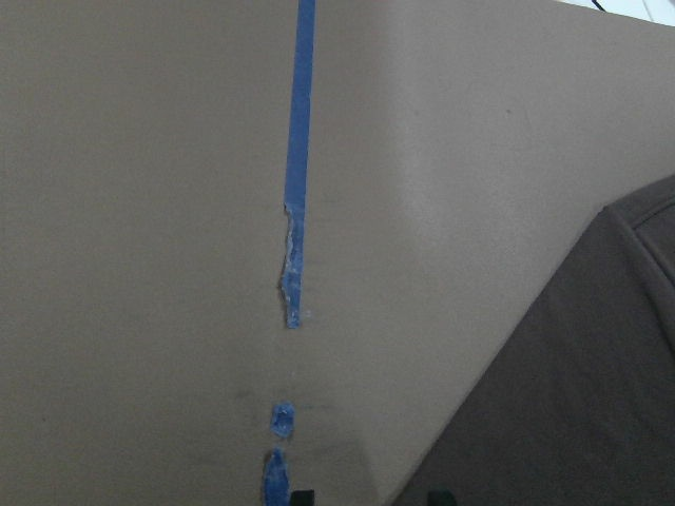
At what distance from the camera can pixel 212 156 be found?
23.1cm

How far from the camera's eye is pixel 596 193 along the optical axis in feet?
0.882

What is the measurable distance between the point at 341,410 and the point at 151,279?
0.092m

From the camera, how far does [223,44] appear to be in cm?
26.5

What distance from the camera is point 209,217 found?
0.709ft

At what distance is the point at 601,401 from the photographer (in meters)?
0.212

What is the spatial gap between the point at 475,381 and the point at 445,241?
0.066 metres

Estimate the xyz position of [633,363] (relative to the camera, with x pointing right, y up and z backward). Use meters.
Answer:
(0.135, -0.049, -0.224)

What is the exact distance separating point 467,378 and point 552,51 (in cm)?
23.4

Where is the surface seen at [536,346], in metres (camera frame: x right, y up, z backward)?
(0.088, -0.040, -0.218)

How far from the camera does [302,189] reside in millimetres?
232

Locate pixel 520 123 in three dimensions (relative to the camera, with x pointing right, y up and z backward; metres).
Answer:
(0.105, 0.076, -0.282)

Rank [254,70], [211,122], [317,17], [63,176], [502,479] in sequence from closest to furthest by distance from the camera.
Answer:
1. [502,479]
2. [63,176]
3. [211,122]
4. [254,70]
5. [317,17]

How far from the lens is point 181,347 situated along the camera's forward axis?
0.619 ft

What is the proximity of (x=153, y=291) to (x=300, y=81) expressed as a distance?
0.138 meters

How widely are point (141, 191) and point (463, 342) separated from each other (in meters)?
0.155

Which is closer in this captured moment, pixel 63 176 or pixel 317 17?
pixel 63 176

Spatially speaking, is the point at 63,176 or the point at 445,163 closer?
the point at 63,176

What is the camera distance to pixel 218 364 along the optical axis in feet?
0.618

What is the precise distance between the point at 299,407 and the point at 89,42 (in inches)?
8.25

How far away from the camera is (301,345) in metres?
0.198

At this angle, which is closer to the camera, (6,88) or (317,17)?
(6,88)

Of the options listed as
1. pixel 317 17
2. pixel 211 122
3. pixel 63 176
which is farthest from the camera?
pixel 317 17
